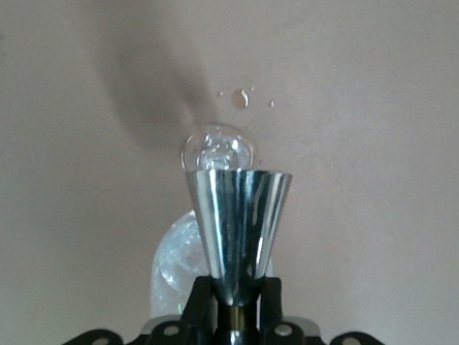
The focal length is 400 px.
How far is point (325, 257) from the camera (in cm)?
45.9
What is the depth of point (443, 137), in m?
0.383
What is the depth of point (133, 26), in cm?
31.0
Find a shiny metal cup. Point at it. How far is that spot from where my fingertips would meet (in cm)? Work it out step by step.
Where the fingertips would meet: pixel (237, 316), depth ~ 16.4 cm
Shiny metal cup: pixel (236, 202), depth ~ 14.0 cm
Ahead = object depth - fingertip depth = 14.0 - 16.4 = -2.4 cm
Right of the fingertips ~ 0.1 cm
Down from the fingertips ~ -4.9 cm
Straight-line distance = sqrt(ahead**2 + right**2 + down**2) = sqrt((-2.4)**2 + 0.1**2 + (-4.9)**2) = 5.5 cm
